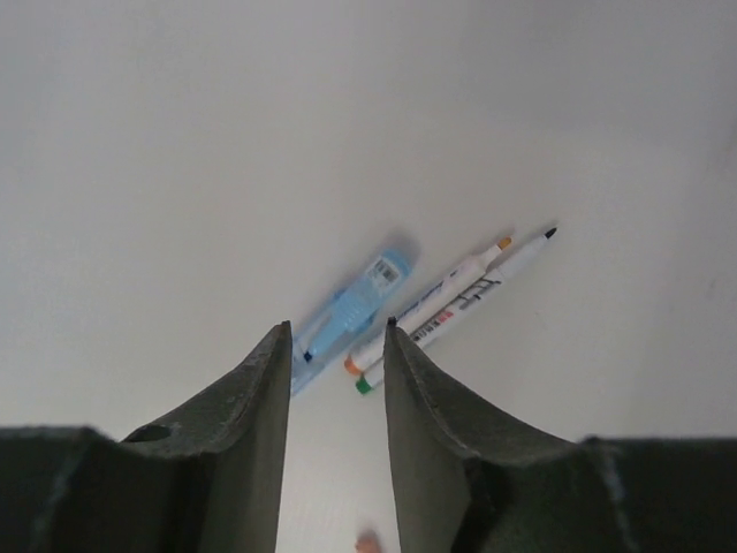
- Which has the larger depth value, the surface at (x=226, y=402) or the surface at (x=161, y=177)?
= surface at (x=161, y=177)
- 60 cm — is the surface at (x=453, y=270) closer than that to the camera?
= yes
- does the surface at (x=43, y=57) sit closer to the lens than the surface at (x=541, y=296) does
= no
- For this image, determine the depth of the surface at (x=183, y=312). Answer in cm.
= 30.0
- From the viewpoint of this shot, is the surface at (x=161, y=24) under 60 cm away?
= yes
